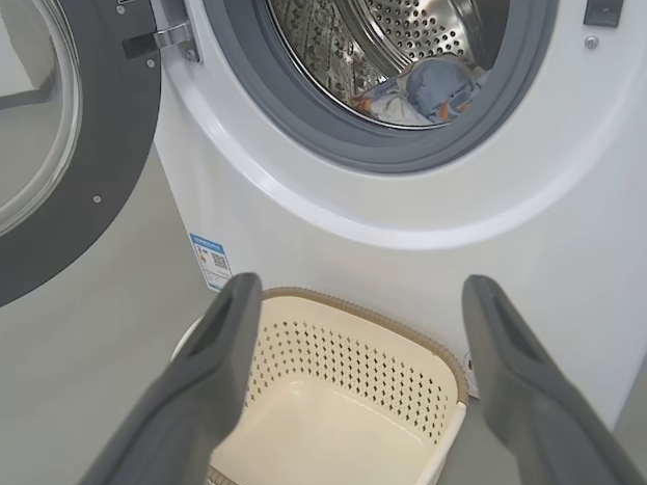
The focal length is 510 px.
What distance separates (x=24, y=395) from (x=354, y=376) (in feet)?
1.397

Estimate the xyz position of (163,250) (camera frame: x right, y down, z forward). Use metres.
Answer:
(-0.274, 0.013, 0.874)

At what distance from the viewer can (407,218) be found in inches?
19.17

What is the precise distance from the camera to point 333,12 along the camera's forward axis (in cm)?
62.7

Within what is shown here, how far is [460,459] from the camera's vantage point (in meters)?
0.533

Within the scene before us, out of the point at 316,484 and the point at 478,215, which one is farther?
the point at 316,484

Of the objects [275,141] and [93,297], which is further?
[93,297]

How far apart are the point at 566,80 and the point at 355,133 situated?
0.681ft

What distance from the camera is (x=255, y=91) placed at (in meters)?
0.501

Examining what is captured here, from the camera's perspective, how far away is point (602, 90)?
1.061ft

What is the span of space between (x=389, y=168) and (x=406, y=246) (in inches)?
3.11

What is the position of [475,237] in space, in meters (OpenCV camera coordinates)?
(0.131, -0.005, 0.439)

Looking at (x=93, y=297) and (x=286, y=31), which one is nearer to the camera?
(x=286, y=31)

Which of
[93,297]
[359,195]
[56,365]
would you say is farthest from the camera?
[93,297]

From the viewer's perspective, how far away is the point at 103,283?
82.9 centimetres

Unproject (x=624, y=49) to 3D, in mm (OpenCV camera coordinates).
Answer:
(189, -121, 301)

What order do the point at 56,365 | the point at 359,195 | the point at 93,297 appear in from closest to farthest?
1. the point at 359,195
2. the point at 56,365
3. the point at 93,297

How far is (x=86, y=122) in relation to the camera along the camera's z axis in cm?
45.9

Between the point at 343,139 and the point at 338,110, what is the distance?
5.8 centimetres

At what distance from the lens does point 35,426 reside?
2.070ft

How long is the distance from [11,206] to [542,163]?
0.446 meters

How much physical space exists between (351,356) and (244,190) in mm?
225

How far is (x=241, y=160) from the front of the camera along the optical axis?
0.558 meters
